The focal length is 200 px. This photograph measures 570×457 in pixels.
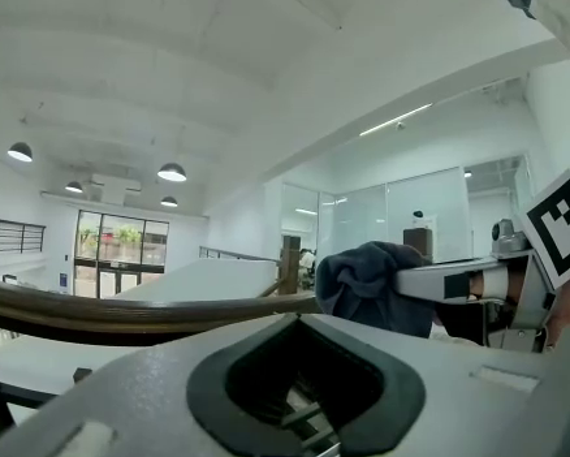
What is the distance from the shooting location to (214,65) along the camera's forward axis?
229.7 cm

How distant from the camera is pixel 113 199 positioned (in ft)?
14.567

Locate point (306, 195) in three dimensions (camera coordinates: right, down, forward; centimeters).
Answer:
(42.0, -64.0, 382.5)

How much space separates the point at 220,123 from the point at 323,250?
3.268 metres

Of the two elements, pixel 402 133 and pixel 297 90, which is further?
pixel 402 133

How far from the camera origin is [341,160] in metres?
3.925

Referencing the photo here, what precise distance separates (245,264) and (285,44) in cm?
277.3

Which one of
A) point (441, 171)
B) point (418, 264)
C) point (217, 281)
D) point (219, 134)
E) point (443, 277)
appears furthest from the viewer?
point (219, 134)

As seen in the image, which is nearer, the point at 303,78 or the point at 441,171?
the point at 303,78

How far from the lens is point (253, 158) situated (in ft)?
9.725

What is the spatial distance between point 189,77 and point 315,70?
6.652 feet

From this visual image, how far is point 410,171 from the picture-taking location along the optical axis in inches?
108.22

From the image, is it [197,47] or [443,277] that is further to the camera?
[197,47]

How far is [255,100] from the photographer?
118.50 inches

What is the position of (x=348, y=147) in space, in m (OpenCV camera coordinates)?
(1.295, -1.667, 3.782)

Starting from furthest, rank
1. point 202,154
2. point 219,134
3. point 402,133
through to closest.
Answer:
point 202,154, point 219,134, point 402,133

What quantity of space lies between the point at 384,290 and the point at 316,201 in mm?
3840

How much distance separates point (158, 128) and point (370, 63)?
13.565 ft

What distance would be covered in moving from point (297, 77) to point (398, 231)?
268.8 centimetres

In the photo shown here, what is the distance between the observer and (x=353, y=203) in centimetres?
368.0

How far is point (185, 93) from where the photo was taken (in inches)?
108.38

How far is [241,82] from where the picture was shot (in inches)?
103.16

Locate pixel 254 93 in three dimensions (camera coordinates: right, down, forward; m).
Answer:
(-0.520, -2.214, 2.843)
